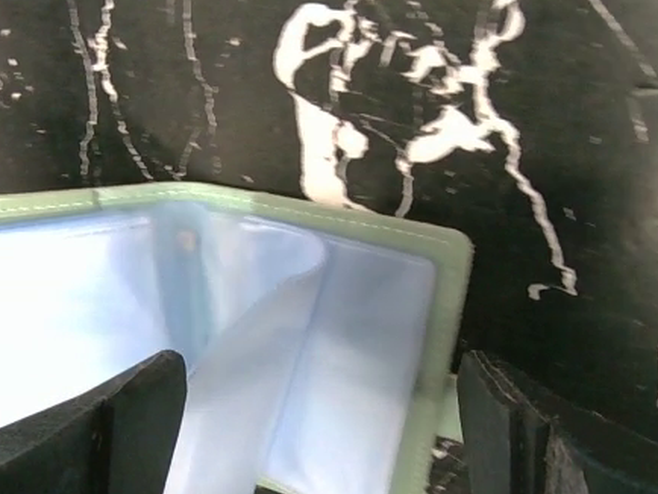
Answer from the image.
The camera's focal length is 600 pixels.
Not the pixel distance, the real one: how far is the pale blue leaves at column 310, row 397 from the open wallet at column 437, row 365?
=> 0.040 m
Checking: how far is point column 499, row 203 from point column 316, row 328?
=> 0.061 m
Figure out the depth difference between point column 316, row 328 and the closer point column 545, row 253
=> 0.027 m
Range to point column 538, row 405?
=> 0.099 m
Quick sanity check: the pale blue leaves at column 310, row 397 more than 0.08 m out from the camera? Reply YES or NO.
=> YES
The open wallet at column 437, row 365 — depth?
=> 0.160 m
Which is nearer to the camera, would you say: point column 125, row 112 or point column 499, row 203?
=> Point column 499, row 203
Length of the straight line joining point column 125, row 112 and point column 88, row 58?
=> 0.016 m
